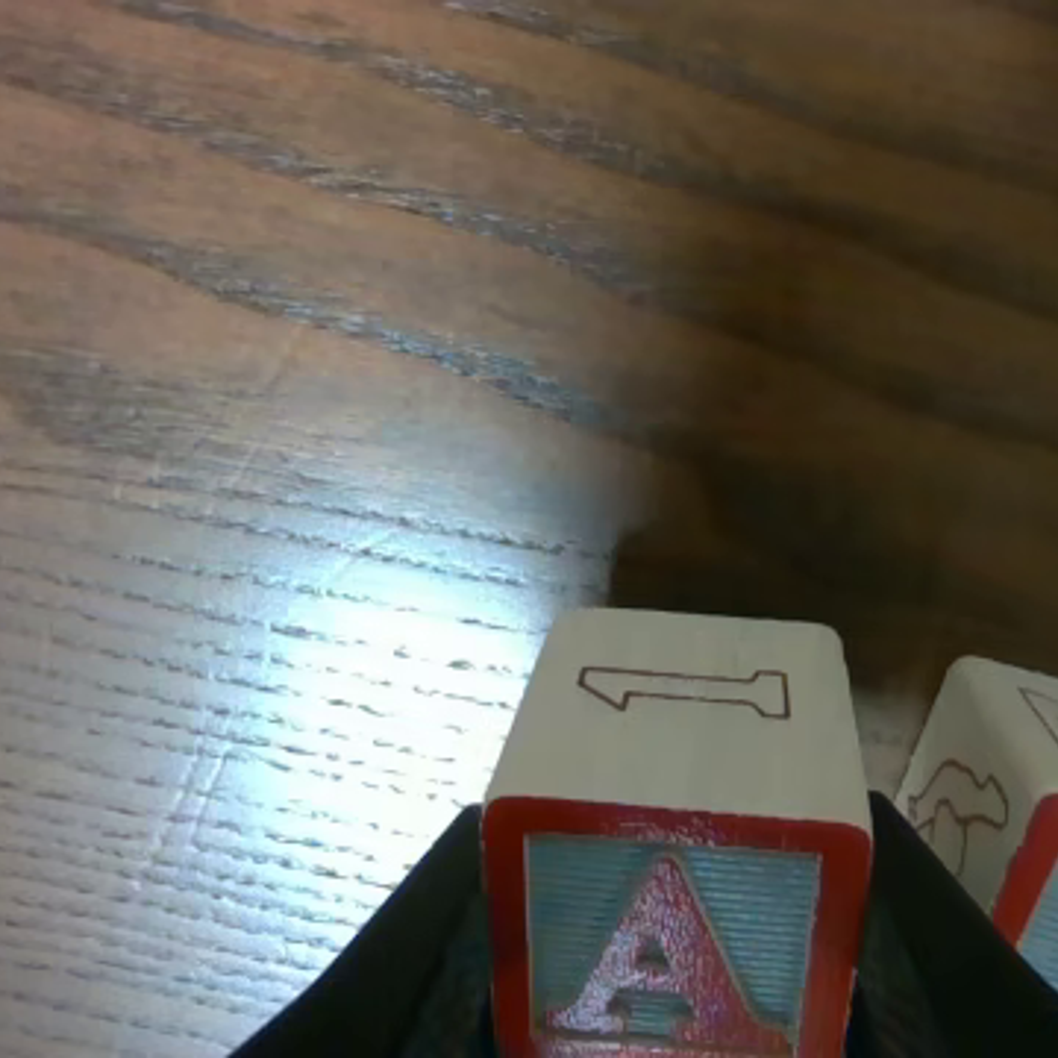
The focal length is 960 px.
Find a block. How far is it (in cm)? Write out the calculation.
Position in the image: (674, 812)
Edge pixels: (483, 833), (868, 833)
Apparent size = 868 − 483 = 385 px
True size ≈ 2.9 cm
Depth = focal length × true size ÷ apparent size = 960 × 2.9 ÷ 385 = 7.2 cm
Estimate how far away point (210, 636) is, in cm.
11.4
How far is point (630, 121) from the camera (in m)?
0.10
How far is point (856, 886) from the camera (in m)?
0.07
